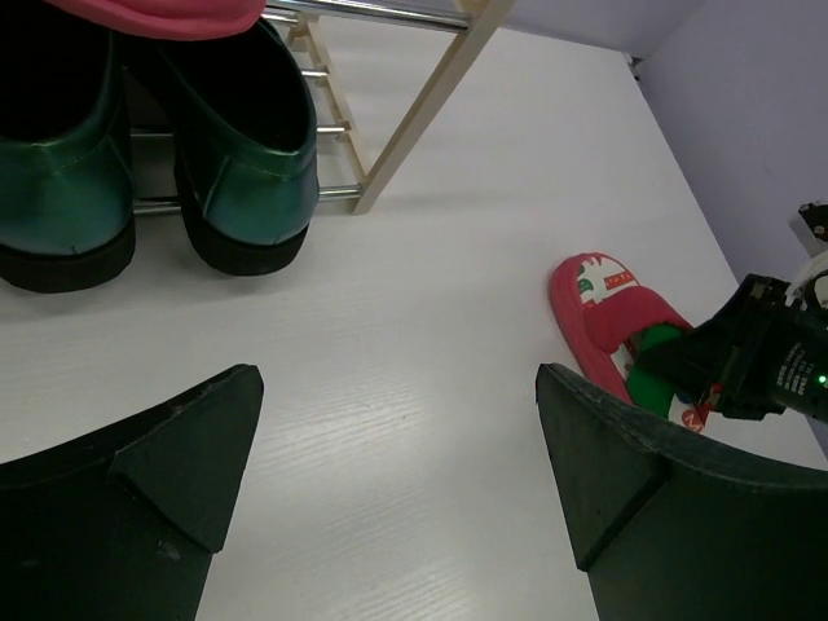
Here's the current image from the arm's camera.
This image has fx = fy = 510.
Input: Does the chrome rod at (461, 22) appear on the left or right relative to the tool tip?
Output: Right for the chrome rod at (461, 22).
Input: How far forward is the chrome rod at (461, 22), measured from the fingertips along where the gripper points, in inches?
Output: 8.1 in along the approach axis.
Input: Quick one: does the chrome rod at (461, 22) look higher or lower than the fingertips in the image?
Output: The chrome rod at (461, 22) is higher in the image.
